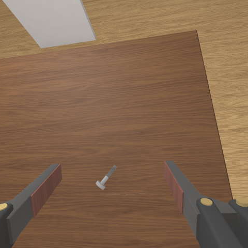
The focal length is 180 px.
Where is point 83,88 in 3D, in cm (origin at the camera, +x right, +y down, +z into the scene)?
(-7.3, -6.5, 32.6)

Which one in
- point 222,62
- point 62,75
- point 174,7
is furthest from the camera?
point 174,7

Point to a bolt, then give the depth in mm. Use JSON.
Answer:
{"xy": [105, 178], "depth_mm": 251}

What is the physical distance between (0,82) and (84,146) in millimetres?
239

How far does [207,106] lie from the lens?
27.4 centimetres

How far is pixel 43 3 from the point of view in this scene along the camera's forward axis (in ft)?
3.956

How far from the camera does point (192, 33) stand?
0.328 metres

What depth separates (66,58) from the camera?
35.9cm

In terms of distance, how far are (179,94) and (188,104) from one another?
2.2cm

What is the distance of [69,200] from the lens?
259 millimetres

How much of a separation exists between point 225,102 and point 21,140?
1.159m

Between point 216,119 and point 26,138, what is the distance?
3.536 ft

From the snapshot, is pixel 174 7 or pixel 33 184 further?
pixel 174 7

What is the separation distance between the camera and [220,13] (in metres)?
1.377

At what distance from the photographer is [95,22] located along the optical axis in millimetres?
1578

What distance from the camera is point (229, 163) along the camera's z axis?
0.993 meters

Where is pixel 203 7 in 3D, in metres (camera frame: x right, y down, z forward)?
(0.635, -0.932, 1.429)
